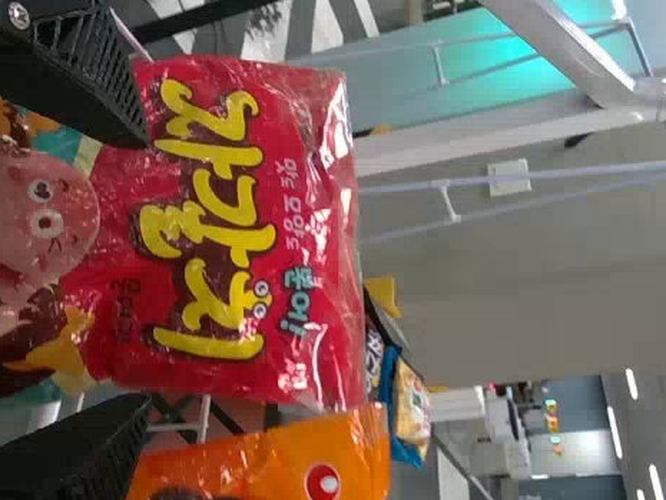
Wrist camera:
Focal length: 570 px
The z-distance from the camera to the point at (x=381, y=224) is 170 cm.
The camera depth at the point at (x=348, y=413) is 22 cm.
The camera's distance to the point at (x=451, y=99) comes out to 184 cm.
